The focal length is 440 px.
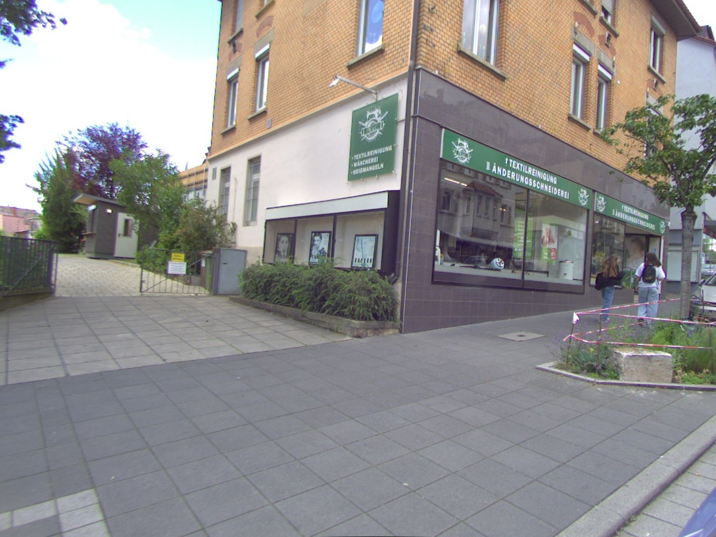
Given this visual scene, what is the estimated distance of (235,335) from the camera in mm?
7205

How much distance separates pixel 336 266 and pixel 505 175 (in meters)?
4.21

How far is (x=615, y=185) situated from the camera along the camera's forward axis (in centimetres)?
1318

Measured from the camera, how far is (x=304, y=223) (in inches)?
428

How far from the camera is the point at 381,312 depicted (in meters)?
7.84

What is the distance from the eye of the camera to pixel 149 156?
18.4 meters

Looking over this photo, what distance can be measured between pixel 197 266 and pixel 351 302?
26.9 feet

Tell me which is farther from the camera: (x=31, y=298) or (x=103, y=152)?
(x=103, y=152)

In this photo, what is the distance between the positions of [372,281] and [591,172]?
7.93 meters

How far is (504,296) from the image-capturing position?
984 centimetres

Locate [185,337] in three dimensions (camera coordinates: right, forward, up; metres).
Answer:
(-2.64, 6.99, -1.03)

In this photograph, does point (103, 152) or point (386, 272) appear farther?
point (103, 152)

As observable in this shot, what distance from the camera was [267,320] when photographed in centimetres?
865

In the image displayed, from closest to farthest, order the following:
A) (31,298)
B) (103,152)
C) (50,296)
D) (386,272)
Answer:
(386,272), (31,298), (50,296), (103,152)

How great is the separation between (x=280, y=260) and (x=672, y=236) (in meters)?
17.8

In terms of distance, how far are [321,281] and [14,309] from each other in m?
5.63

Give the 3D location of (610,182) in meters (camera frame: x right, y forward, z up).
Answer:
(7.56, 12.94, 2.47)

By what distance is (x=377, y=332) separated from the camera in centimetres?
772

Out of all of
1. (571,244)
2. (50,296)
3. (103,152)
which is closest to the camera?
(50,296)

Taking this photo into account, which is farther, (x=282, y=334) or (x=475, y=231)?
(x=475, y=231)

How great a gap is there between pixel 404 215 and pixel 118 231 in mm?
18347

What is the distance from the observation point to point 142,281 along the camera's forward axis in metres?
13.1

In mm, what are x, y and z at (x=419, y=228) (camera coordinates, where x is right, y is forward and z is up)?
(1134, 8165, 711)
